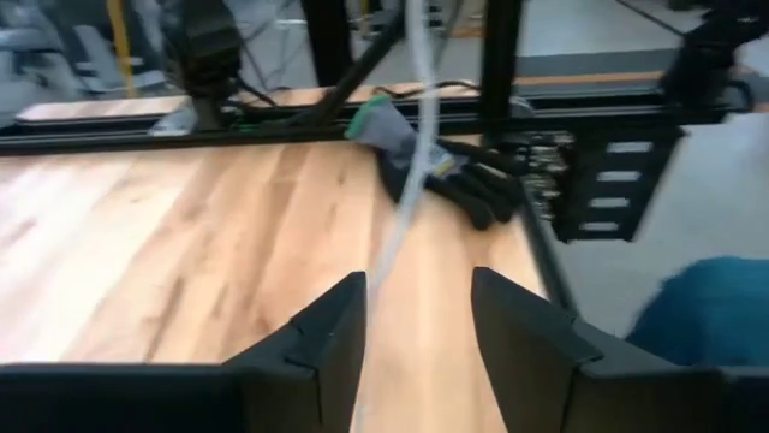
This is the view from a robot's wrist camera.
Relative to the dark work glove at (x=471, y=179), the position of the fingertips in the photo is lower.
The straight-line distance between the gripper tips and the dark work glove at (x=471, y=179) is 29.0 centimetres.
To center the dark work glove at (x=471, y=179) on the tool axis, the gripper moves 7.2 centimetres right and 3.8 centimetres down.
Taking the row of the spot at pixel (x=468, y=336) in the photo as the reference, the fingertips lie above it.
